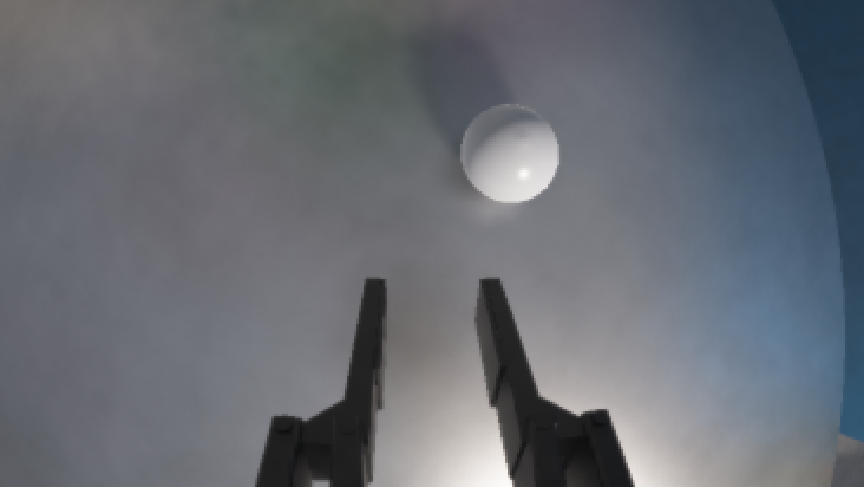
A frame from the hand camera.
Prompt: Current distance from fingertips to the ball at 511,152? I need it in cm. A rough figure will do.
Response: Estimated at 8 cm.

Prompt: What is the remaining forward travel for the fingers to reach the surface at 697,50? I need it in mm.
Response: It's 156 mm.

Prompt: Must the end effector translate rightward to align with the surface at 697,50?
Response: yes

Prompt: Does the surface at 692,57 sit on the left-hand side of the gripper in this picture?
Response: no

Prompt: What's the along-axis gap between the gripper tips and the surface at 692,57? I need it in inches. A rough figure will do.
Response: Approximately 6 in.

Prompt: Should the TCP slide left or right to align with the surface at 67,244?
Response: left

